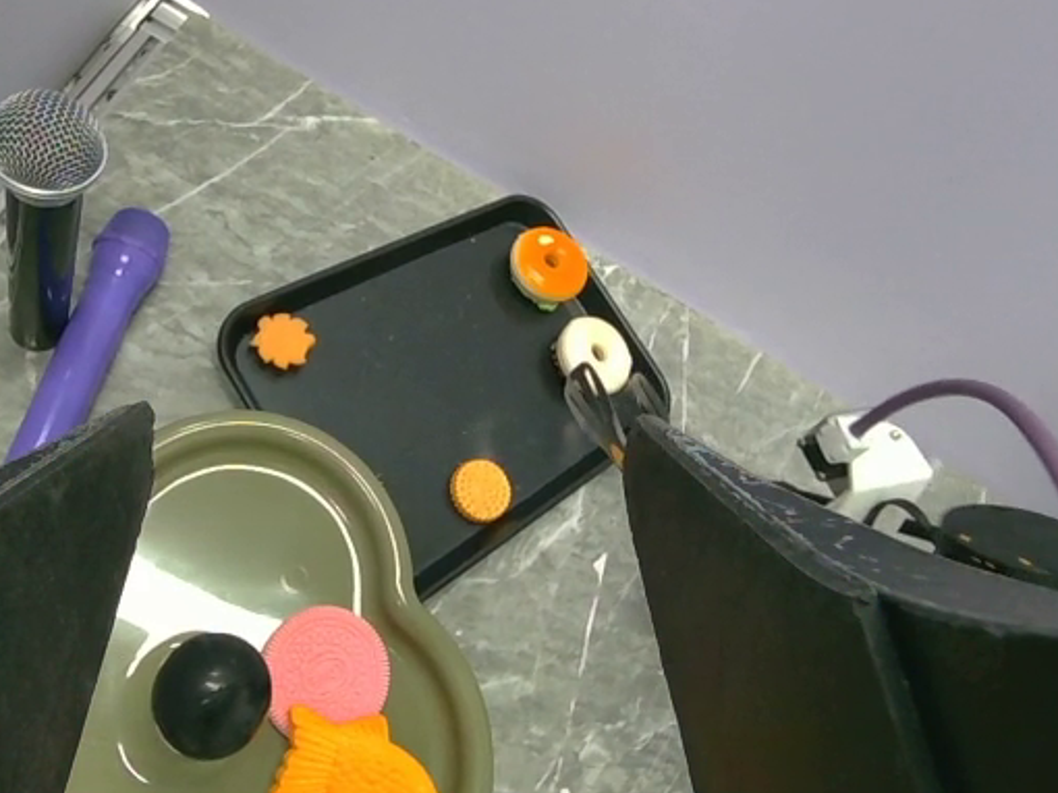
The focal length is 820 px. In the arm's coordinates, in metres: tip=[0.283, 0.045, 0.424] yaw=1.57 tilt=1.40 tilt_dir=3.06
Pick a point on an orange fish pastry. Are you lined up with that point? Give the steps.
Orange fish pastry: pixel (345, 767)
Spot straight below the gripper: (209, 586)
Gap right in the image ~ 0.044 m
Gap up in the image ~ -0.055 m
Image right, in the arm's axes = (cos(yaw), sin(yaw)) = (cos(1.57), sin(1.57)) = (0.001, 1.000)
Image up, in the arm's axes = (-sin(yaw), cos(yaw)) = (-1.000, 0.001)
Move = gap right * image right + gap up * image up = 0.044 * (0.001, 1.000) + (-0.055) * (-1.000, 0.001) = (0.055, 0.044) m
New position = tip + move = (0.283, 0.045) + (0.055, 0.044) = (0.338, 0.089) m
Length of the move = sqrt(0.055**2 + 0.044**2) = 0.070 m
Lined up (within 0.02 m)? 0.070 >= 0.02, so no
